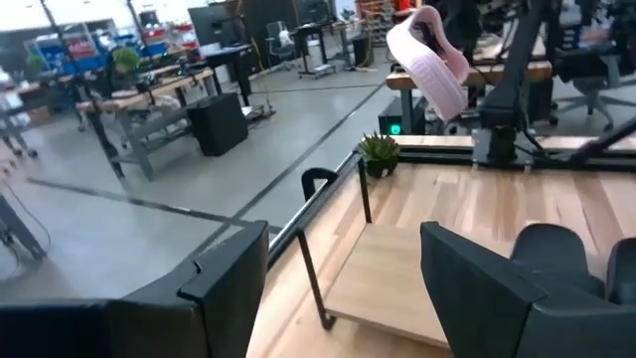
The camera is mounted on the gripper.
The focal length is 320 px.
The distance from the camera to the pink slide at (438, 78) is 11.7 inches.
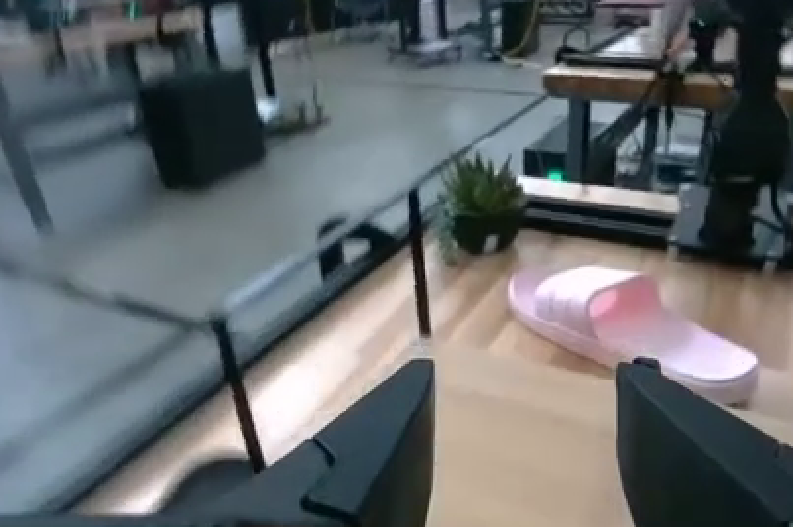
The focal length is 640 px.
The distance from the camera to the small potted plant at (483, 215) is 29.6 inches.
